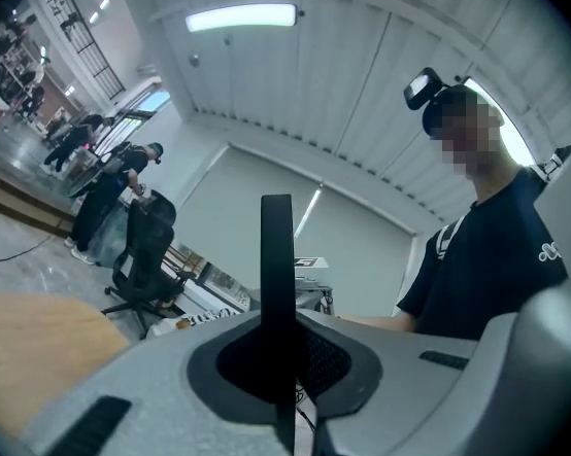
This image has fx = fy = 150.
Estimate depth: the surface at <313, 162>. Answer in a sentence.
=> The image puts the surface at <313, 162> at a depth of 7.1ft.
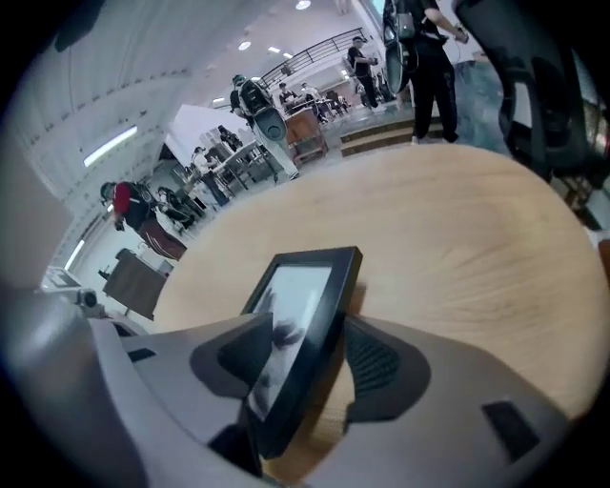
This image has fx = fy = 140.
Estimate depth: the surface at <370, 125>. Answer in a sentence.
=> The image puts the surface at <370, 125> at a depth of 5.2ft.
